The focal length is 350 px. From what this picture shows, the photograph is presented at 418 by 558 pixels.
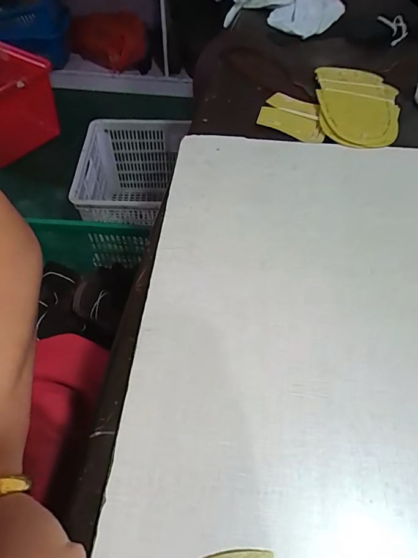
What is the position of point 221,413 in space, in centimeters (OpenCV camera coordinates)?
(0.8, 8.8, 23.0)

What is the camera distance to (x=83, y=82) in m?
1.990

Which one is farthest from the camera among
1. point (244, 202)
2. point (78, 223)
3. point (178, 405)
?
point (78, 223)

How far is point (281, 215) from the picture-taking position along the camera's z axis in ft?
1.107

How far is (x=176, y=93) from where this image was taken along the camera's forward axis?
2.015 m

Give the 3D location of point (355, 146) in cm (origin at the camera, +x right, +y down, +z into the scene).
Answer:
(16.9, -15.3, 40.8)

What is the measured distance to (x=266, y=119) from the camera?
17.04 inches

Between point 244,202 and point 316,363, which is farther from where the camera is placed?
point 244,202

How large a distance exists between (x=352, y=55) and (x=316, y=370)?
58.9 centimetres

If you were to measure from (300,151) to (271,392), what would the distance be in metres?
0.279

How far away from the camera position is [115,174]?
1.414 metres

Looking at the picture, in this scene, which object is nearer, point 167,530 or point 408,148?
point 167,530

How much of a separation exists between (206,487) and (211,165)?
0.972 ft

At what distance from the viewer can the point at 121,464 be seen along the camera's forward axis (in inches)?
8.32

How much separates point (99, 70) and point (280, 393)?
2166 mm

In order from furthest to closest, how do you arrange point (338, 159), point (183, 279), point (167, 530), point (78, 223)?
point (78, 223), point (338, 159), point (183, 279), point (167, 530)

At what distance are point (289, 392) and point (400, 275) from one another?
5.83 inches

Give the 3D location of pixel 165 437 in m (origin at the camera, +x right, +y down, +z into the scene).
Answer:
(-0.027, 0.099, 0.221)

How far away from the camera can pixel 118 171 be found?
4.603ft

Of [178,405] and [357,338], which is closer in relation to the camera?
[178,405]

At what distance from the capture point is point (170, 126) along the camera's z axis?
4.167 ft

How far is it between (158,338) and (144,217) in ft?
2.710

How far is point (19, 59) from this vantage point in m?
1.559
